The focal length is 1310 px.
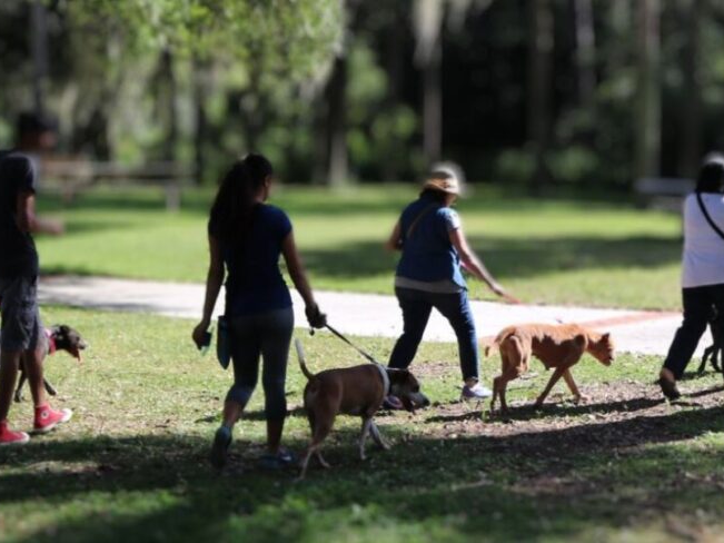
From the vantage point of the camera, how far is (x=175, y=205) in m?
28.7

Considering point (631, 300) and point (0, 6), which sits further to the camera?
point (0, 6)

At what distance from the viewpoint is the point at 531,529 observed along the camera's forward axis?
5675mm

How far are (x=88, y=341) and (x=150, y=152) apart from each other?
38.7 meters

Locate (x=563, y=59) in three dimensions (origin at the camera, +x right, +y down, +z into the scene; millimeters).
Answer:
(7730, -8136, 50315)

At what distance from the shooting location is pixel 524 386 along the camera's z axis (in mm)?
9237

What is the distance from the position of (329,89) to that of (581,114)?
32.4 feet

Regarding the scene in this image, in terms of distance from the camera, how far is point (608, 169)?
4409 cm

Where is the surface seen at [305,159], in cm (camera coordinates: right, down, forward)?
(-202, -398, 4678)

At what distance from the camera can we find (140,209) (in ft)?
93.9

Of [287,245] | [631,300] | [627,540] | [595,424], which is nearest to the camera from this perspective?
[627,540]

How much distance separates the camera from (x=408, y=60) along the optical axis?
51.9 metres

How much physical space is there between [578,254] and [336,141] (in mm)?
21469

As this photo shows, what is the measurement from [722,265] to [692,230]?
12.8 inches

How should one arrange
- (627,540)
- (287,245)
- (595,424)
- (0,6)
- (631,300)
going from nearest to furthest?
(627,540) → (287,245) → (595,424) → (631,300) → (0,6)

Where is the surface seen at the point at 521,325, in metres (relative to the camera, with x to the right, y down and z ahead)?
(1.01, 0.34, 8.32)

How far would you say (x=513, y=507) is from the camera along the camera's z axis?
6.04 m

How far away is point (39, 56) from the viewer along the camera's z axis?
27.7 metres

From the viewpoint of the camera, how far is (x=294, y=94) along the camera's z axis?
44469 millimetres

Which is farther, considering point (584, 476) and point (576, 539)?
point (584, 476)

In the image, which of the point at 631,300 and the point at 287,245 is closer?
the point at 287,245

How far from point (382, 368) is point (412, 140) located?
43.6 meters

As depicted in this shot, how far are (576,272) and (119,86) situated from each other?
25.3 metres
